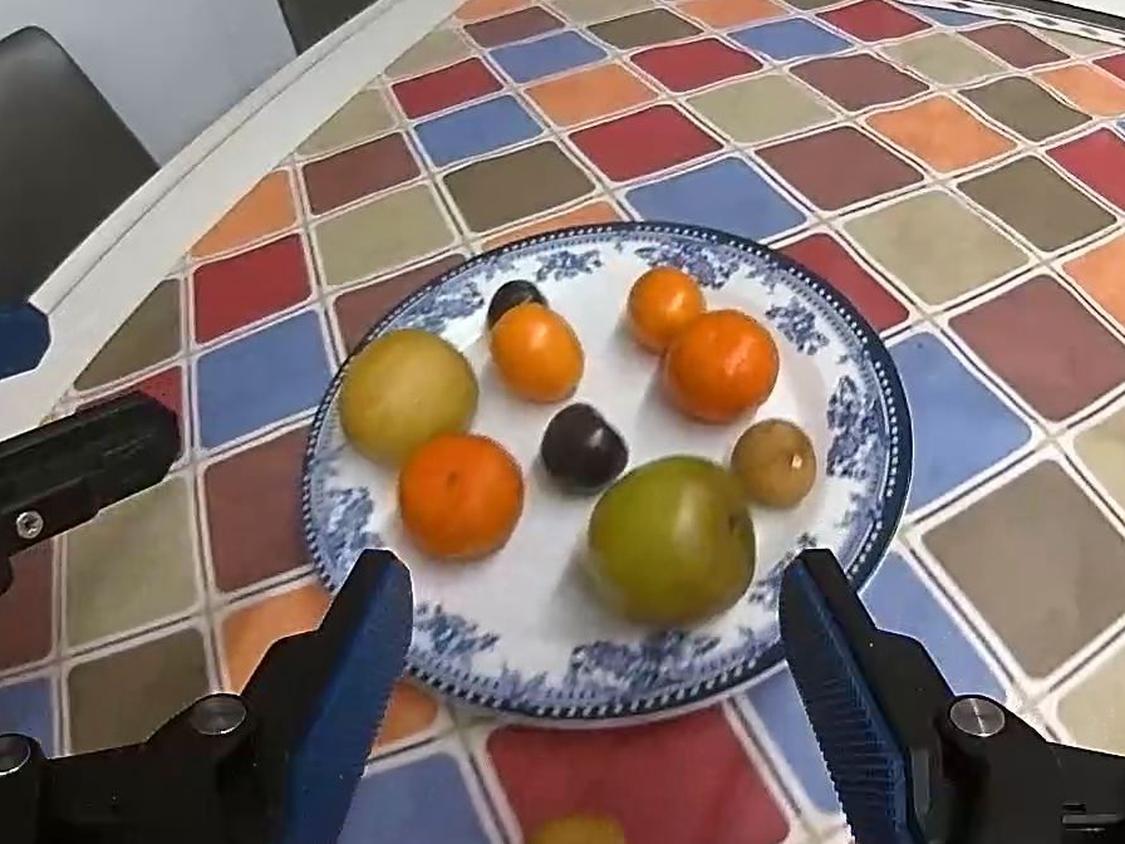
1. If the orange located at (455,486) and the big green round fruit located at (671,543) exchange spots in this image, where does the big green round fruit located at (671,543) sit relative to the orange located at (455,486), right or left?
left
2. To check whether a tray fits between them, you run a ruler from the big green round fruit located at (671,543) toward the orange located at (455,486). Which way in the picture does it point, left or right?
left
